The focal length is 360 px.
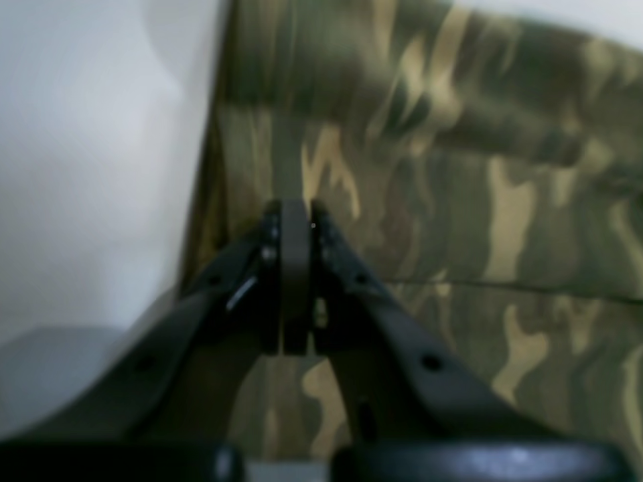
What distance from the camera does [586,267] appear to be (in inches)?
6.84

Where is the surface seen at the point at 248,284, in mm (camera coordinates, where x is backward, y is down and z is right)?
(-85, 10, -18)

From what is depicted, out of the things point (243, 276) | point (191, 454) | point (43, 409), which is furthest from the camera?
point (43, 409)

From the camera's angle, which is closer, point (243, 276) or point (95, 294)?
point (243, 276)

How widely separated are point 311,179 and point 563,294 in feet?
0.42

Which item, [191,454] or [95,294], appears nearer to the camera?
[191,454]

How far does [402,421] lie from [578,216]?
0.530 ft

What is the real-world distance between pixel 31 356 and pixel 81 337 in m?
0.02

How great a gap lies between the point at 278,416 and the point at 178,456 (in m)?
0.11

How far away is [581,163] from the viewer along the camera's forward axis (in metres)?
0.18

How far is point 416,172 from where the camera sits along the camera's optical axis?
0.497 ft

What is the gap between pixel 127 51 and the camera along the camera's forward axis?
0.13 metres

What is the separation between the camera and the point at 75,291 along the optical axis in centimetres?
12.8

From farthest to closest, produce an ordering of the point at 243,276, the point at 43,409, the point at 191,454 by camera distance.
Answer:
the point at 43,409 → the point at 243,276 → the point at 191,454

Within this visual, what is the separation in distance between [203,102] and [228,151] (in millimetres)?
24

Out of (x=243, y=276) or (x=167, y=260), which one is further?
(x=167, y=260)

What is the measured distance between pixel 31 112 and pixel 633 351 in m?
0.28

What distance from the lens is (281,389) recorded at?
136mm

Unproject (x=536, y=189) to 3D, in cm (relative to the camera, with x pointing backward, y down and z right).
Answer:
(-17.2, -2.3, 9.6)

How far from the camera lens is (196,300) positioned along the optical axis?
0.252 feet

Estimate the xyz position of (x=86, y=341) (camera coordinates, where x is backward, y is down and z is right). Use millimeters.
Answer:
(-129, 38, -88)

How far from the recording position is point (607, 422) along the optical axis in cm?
17.0

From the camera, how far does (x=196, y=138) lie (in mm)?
136
